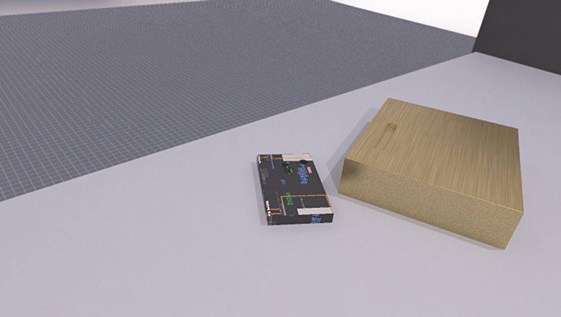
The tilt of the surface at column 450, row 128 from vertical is 90°.
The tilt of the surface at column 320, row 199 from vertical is 90°.
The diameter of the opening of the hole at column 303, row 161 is 1 cm.
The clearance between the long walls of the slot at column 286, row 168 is 1 cm.
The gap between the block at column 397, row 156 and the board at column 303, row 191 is 2 cm.
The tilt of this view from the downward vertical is 58°.
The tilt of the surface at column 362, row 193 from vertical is 0°.
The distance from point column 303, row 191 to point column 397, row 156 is 12 cm.
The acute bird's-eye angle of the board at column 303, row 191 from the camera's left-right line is 82°.
